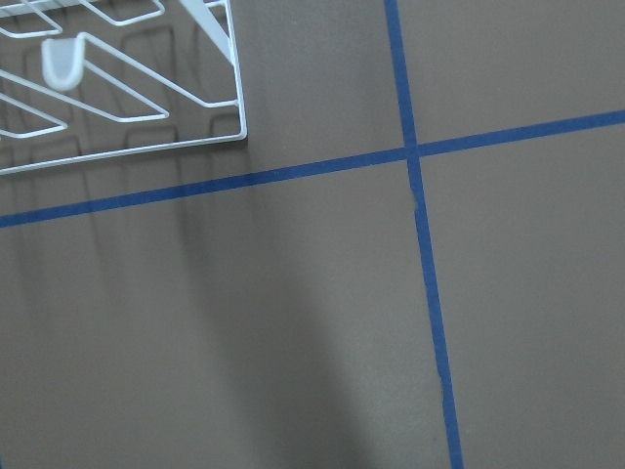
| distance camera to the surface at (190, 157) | 0.372 m |
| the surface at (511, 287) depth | 0.358 m |
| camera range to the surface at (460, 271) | 0.360 m |
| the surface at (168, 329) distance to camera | 0.383 m |
